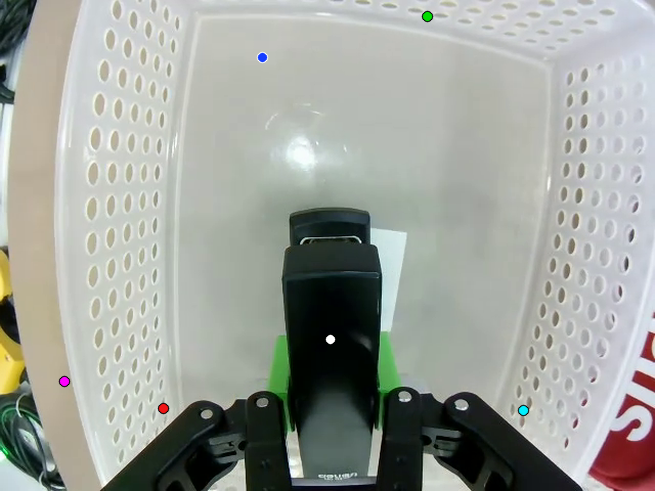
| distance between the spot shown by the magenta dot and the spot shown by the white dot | 20.5 centimeters. |
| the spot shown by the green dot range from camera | 14.2 centimeters. |
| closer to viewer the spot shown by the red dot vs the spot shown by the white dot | The spot shown by the white dot. |
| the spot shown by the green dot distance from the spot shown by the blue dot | 7.9 centimeters. |
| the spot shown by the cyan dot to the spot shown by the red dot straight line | 19.5 centimeters. |
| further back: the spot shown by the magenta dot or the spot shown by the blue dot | The spot shown by the magenta dot. |
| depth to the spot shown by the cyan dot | 16.9 centimeters. |
